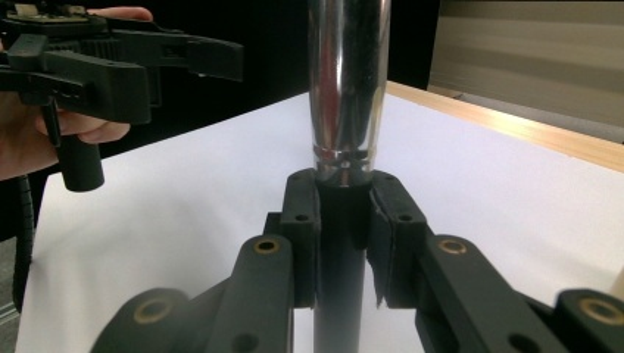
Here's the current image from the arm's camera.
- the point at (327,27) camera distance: 7 cm
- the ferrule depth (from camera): 8 cm
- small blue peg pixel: no small blue peg visible
